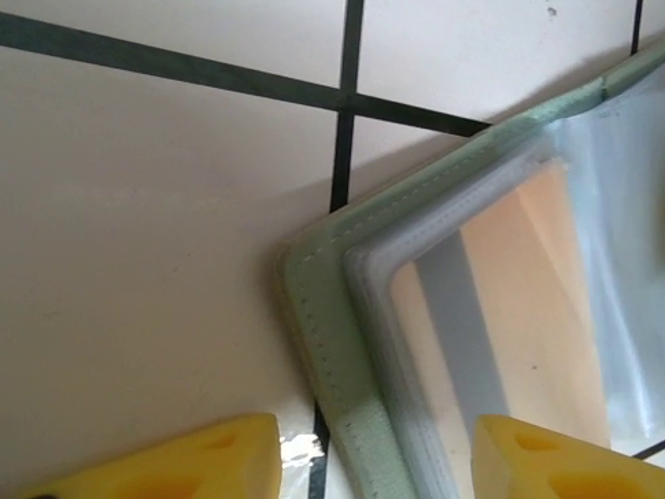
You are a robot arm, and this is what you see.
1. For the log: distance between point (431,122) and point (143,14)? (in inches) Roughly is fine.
About 2 in.
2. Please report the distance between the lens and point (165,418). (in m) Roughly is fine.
About 0.08 m.
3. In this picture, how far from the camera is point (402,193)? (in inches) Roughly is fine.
About 4 in.
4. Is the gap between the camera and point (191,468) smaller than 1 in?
Nope.
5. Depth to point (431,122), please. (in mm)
About 107 mm.
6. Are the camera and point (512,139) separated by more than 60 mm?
Yep.
